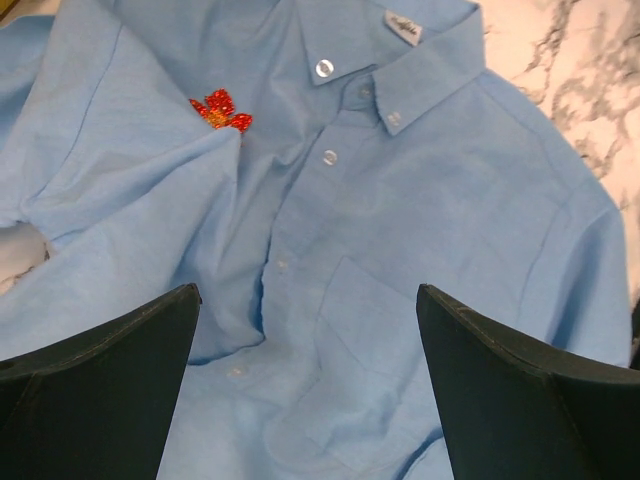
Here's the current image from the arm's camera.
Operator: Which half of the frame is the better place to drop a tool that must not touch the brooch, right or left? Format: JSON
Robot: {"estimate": "right"}
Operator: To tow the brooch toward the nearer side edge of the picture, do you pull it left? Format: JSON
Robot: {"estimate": "yes"}
